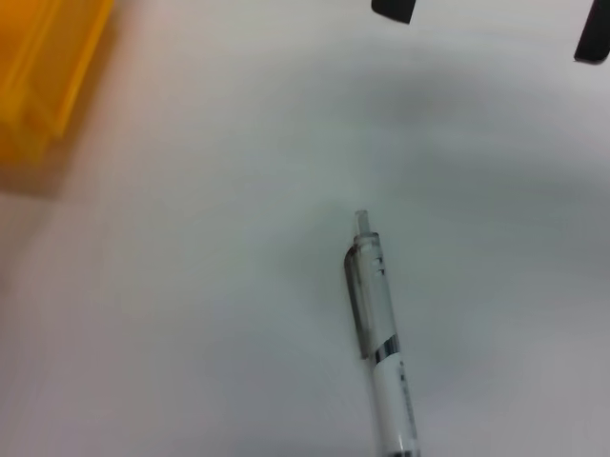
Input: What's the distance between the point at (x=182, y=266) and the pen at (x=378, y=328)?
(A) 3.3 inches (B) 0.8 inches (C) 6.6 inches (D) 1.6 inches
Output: (A) 3.3 inches
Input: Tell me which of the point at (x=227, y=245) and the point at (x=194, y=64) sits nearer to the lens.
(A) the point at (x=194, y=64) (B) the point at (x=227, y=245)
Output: (B) the point at (x=227, y=245)
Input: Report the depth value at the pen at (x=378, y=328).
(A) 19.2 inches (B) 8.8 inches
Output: (B) 8.8 inches
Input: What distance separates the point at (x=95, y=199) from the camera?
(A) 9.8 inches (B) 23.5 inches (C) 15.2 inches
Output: (A) 9.8 inches
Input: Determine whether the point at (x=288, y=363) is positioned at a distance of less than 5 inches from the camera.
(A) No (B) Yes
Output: (A) No
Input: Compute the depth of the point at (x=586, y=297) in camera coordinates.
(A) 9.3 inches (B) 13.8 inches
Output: (A) 9.3 inches
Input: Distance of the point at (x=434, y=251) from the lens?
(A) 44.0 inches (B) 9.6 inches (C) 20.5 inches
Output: (B) 9.6 inches
